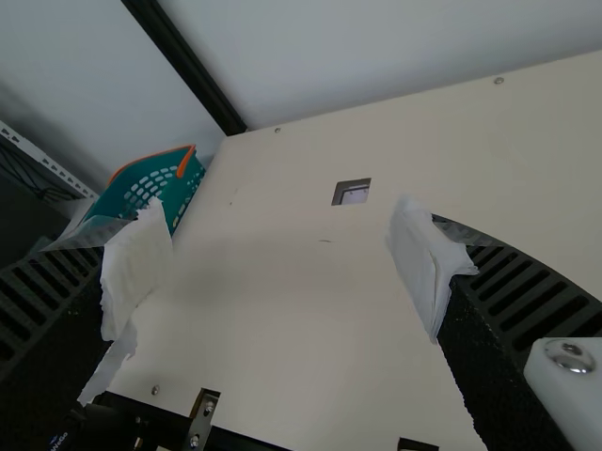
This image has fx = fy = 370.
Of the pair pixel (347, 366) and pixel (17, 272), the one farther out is pixel (347, 366).
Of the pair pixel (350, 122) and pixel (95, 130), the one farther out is pixel (95, 130).
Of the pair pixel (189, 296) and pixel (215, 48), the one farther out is pixel (215, 48).
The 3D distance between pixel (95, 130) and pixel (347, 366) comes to 109 cm.
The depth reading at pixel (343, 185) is 62 cm.
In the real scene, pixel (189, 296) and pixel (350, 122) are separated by 44 cm, point to point.
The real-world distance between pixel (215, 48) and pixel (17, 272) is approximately 80 cm.
